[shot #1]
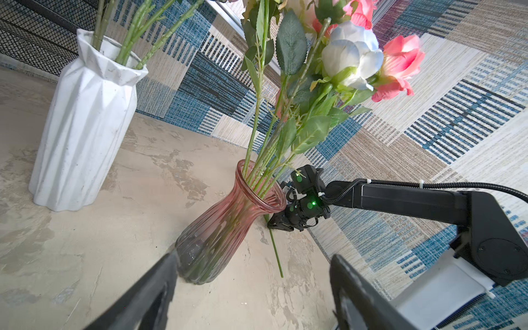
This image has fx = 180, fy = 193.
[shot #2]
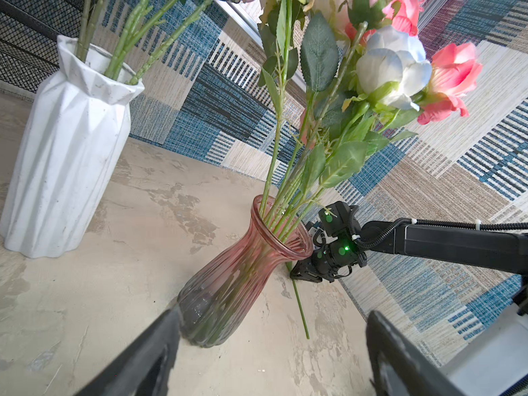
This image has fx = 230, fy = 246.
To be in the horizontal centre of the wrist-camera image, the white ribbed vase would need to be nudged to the right.
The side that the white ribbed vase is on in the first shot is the left.
